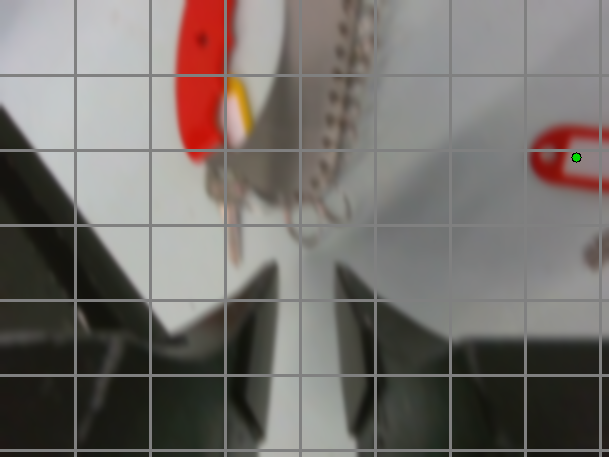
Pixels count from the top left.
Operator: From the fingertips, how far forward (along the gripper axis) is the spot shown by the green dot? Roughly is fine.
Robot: 3 cm.
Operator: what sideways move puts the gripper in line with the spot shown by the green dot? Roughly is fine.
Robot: Right 10 cm.
